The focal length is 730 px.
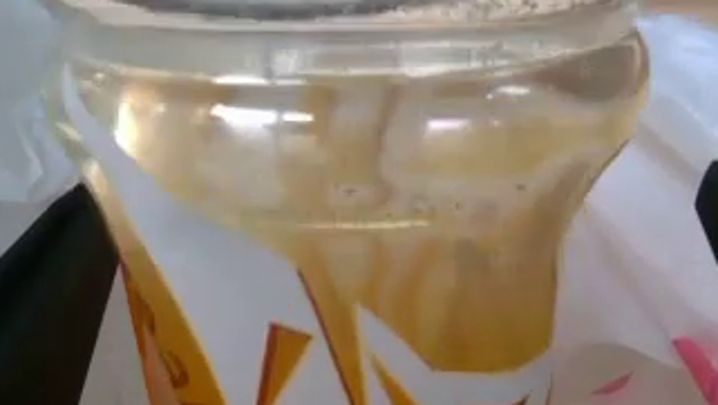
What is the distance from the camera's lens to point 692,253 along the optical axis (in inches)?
6.37

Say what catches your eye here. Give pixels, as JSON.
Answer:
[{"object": "juice bottle", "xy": [359, 354]}]

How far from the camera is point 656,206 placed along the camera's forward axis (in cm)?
16.0

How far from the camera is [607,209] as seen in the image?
16.5 centimetres

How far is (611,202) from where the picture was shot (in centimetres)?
16.3

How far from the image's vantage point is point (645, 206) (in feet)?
0.528

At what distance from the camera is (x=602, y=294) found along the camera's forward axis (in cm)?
17.2
